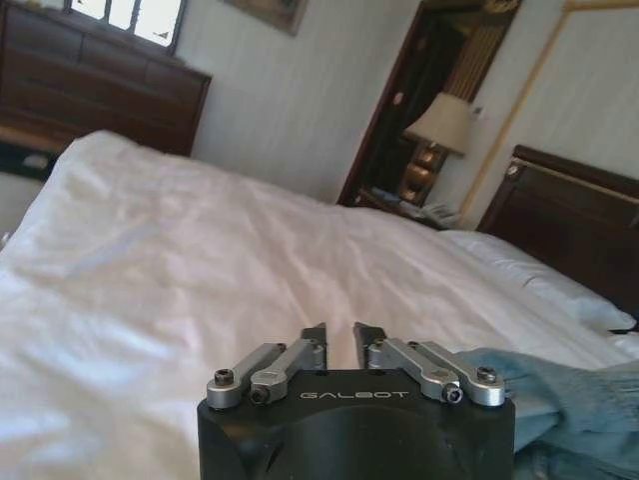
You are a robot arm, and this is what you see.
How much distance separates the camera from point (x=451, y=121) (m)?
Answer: 2.465 metres.
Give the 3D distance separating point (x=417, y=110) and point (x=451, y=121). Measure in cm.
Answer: Approximately 127.8 centimetres.
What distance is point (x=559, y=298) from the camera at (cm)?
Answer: Approximately 156.3 centimetres.
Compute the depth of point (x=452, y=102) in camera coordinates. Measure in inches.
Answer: Roughly 97.3 inches from the viewpoint.
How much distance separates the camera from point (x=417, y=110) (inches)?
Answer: It's roughly 143.7 inches from the lens.
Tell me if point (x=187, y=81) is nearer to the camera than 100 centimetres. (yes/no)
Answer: no
